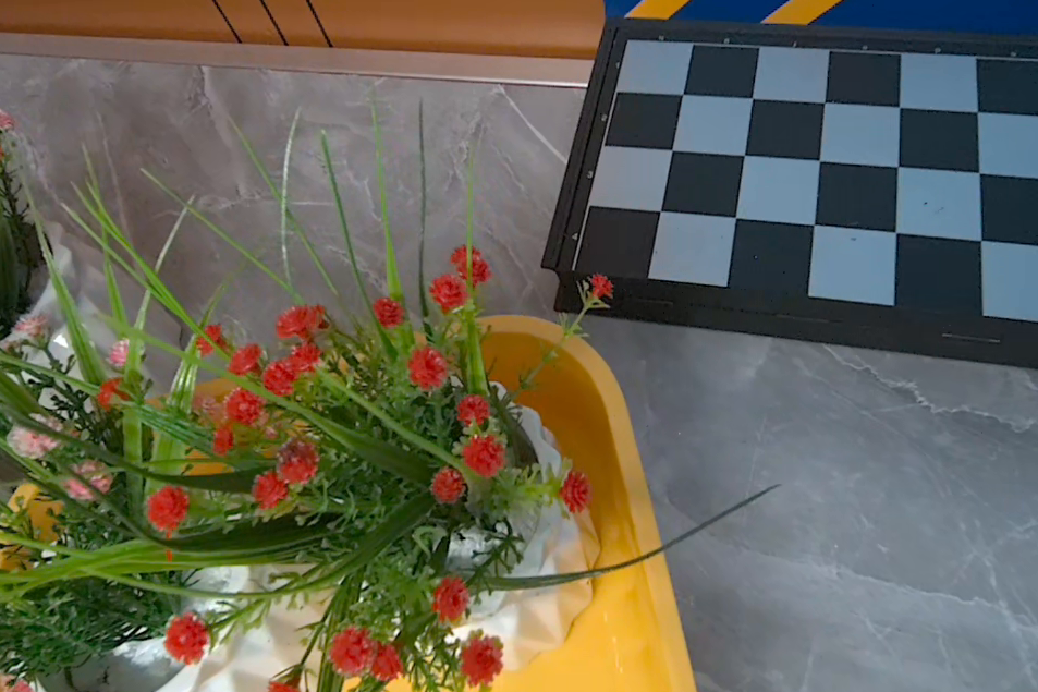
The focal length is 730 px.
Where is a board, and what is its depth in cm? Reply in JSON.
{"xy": [927, 186], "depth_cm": 33.8}
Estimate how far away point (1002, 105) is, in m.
0.353
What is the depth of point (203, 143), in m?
0.461
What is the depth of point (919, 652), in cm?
29.1
